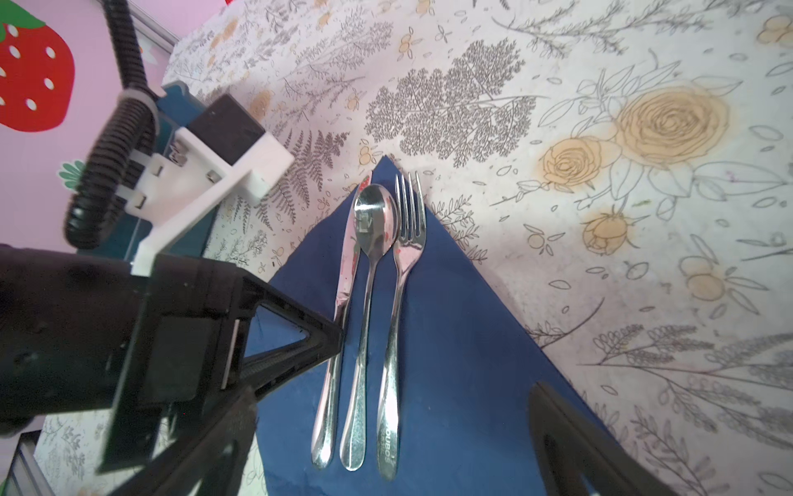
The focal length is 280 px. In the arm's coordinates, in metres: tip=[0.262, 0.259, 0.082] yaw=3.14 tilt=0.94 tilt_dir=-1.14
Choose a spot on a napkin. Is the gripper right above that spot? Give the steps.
Napkin: at (472, 362)
Going straight down, the gripper lands at: (451, 382)
Offset right in the picture ≈ 0.012 m
Offset up in the picture ≈ 0.009 m
Picture right, in the arm's axes = (cos(yaw), sin(yaw)) = (cos(3.14), sin(3.14)) = (-1.000, 0.002)
Picture up, in the arm's axes = (-sin(yaw), cos(yaw)) = (-0.002, -1.000)
Move = offset right · picture right + offset up · picture up = 0.012 · (-1.000, 0.002) + 0.009 · (-0.002, -1.000) = (-0.012, -0.009) m
New position = tip + move = (0.262, 0.259) + (-0.012, -0.009) = (0.250, 0.250) m
Length of the move = √((-0.012)² + (-0.009)²) = 0.015 m
Lined up (within 0.02 m)? 0.015 < 0.02, so yes
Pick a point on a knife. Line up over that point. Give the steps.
Knife: at (323, 436)
Going straight down, the gripper lands at: (451, 382)
Offset right in the picture ≈ -0.086 m
Offset up in the picture ≈ -0.033 m
Picture right, in the arm's axes = (cos(yaw), sin(yaw)) = (cos(3.14), sin(3.14)) = (-1.000, 0.002)
Picture up, in the arm's axes = (-sin(yaw), cos(yaw)) = (-0.002, -1.000)
Move = offset right · picture right + offset up · picture up = -0.086 · (-1.000, 0.002) + (-0.033) · (-0.002, -1.000) = (0.086, 0.033) m
New position = tip + move = (0.262, 0.259) + (0.086, 0.033) = (0.348, 0.292) m
Length of the move = √(0.086² + 0.033²) = 0.092 m
Lined up already (within 0.02 m)? 0.092 ≥ 0.02, so no
